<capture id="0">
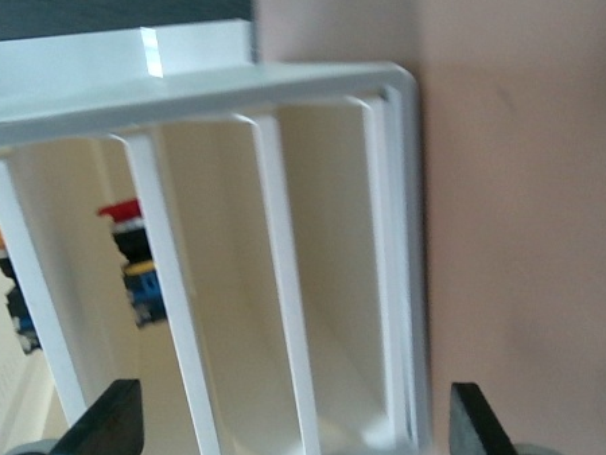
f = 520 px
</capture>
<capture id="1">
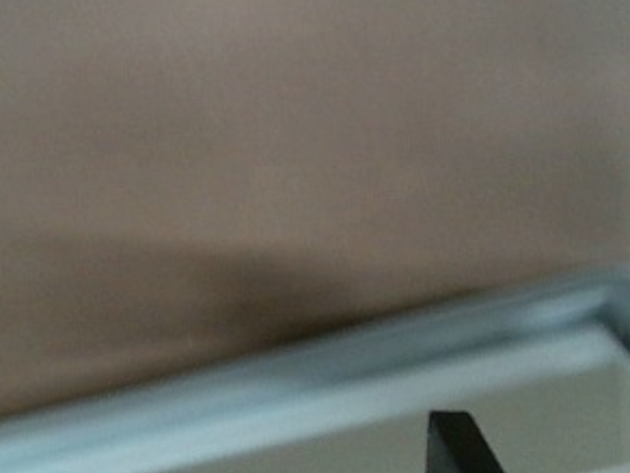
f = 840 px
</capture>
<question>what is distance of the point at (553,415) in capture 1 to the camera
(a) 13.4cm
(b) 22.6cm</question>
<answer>b</answer>
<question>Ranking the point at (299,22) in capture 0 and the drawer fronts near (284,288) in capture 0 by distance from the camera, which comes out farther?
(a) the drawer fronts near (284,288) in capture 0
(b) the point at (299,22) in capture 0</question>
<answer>b</answer>
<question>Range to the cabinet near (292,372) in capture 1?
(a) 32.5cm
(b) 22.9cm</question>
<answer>b</answer>
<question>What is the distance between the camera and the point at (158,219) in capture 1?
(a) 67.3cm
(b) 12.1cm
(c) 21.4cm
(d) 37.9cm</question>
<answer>c</answer>
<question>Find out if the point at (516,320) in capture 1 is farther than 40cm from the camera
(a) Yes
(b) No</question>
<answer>b</answer>
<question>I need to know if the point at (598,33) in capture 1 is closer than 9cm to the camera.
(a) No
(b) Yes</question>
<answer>a</answer>
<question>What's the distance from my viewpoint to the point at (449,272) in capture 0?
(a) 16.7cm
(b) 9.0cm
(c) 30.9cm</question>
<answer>c</answer>
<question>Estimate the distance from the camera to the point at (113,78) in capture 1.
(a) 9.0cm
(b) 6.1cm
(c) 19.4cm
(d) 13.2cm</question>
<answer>c</answer>
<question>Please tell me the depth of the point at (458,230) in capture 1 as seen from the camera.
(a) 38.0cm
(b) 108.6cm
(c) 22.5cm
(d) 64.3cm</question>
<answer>c</answer>
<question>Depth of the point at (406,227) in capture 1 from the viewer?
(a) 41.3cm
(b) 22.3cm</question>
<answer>b</answer>
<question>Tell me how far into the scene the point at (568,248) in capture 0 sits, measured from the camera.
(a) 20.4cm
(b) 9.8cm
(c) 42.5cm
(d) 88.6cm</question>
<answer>a</answer>
